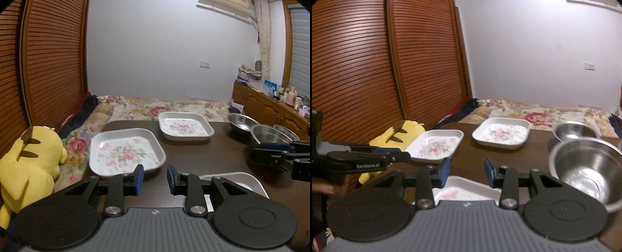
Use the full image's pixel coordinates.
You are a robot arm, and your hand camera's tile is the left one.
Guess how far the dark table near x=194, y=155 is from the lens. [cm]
Depth: 32.2 cm.
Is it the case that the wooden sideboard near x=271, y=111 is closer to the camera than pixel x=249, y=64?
Yes
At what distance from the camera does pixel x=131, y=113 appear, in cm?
It's 117.6 cm away.
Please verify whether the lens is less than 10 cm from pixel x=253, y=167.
No
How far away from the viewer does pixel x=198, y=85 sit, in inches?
Maybe 84.3 in.
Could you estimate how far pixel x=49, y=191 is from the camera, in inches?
15.9 in or so.
